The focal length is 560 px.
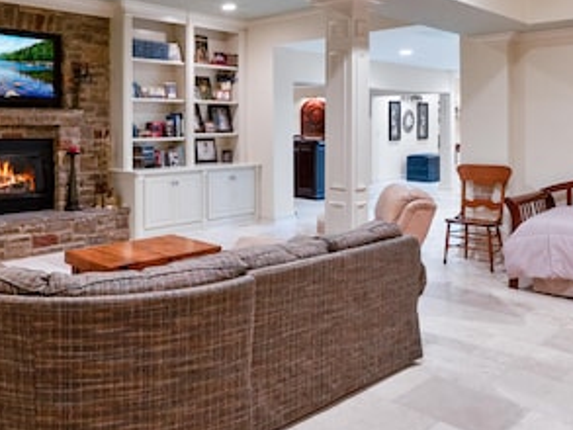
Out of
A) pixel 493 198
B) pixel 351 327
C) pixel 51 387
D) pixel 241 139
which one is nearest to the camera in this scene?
pixel 51 387

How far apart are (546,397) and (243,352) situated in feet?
5.45

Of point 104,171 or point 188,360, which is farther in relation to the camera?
point 104,171

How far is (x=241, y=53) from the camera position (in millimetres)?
7436

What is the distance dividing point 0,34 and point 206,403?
14.7 feet

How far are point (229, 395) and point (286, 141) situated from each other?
577cm

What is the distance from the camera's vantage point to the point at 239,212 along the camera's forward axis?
24.3 feet

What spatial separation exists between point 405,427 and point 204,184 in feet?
14.9

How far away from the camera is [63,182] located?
5.71m

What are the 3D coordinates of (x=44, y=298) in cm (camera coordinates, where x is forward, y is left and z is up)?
(187, 84, -29)

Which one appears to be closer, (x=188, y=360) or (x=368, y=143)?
(x=188, y=360)

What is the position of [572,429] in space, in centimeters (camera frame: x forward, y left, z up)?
(291, -117, -89)

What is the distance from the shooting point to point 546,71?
5.90m

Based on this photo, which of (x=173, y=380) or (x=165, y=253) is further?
(x=165, y=253)

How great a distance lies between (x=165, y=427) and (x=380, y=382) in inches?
54.1

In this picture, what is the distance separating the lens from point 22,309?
1.84 m

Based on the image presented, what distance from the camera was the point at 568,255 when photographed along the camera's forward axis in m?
4.79

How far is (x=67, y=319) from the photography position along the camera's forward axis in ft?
6.10

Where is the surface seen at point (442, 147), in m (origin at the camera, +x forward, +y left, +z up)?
(12.97, -3.20, 1.53)

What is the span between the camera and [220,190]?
23.3 ft

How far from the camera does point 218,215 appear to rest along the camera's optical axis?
23.3 feet

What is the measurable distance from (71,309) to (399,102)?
12986 millimetres

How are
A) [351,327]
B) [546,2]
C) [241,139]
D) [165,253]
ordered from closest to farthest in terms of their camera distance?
[351,327] → [165,253] → [546,2] → [241,139]
